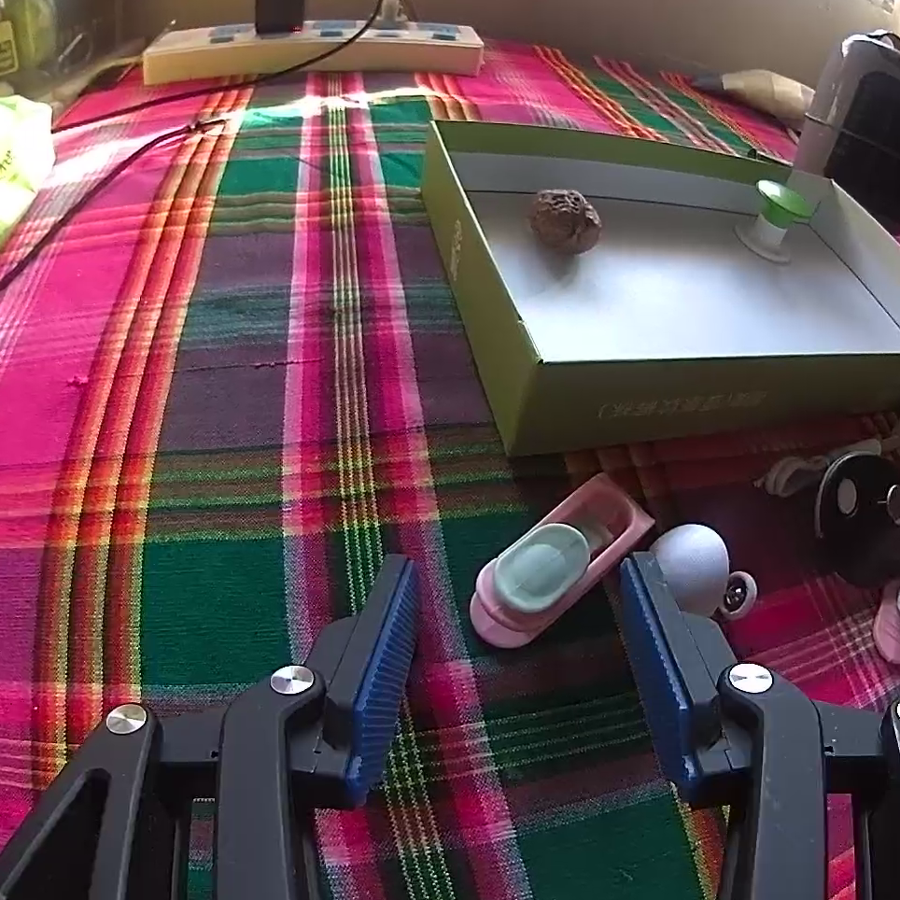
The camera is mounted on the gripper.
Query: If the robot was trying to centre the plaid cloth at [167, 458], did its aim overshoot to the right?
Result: yes
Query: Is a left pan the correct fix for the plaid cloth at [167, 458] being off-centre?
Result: yes
